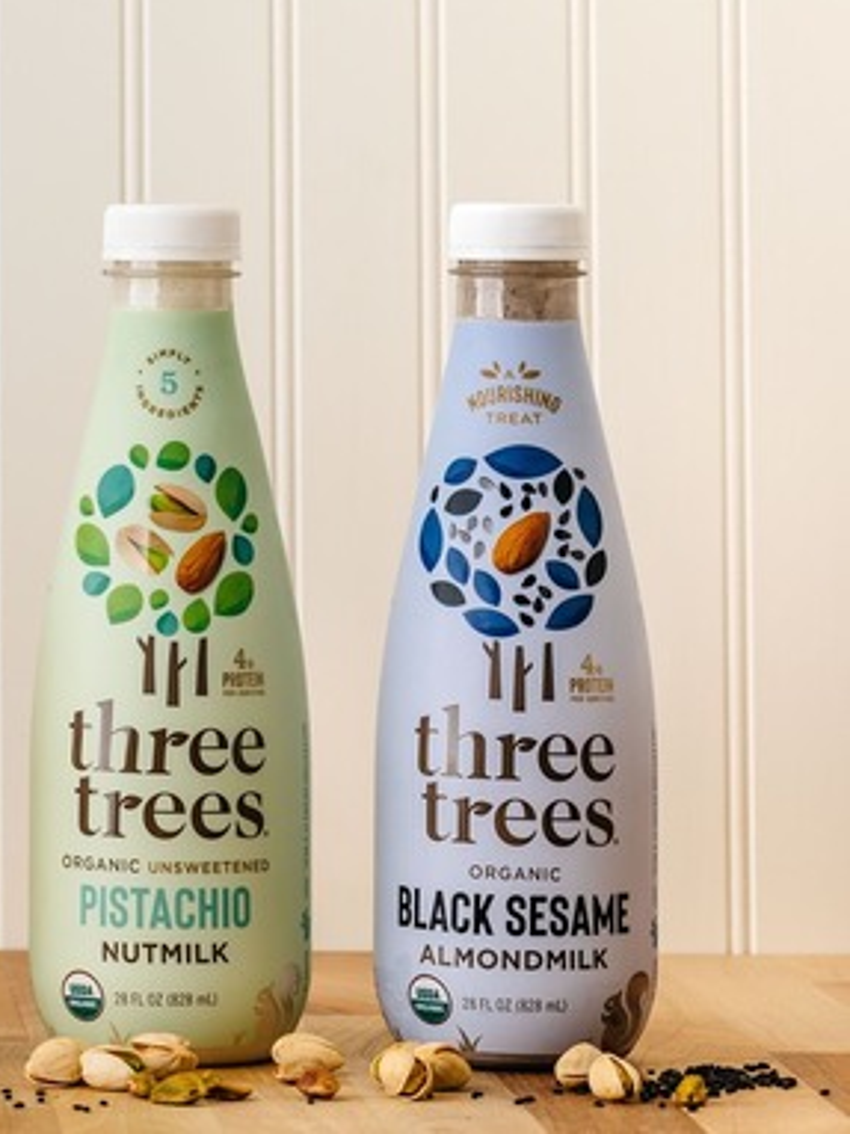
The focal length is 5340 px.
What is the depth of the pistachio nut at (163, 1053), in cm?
153.2
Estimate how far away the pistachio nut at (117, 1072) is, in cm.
153.0
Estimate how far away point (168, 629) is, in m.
1.558
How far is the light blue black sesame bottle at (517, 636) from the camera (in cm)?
154.9
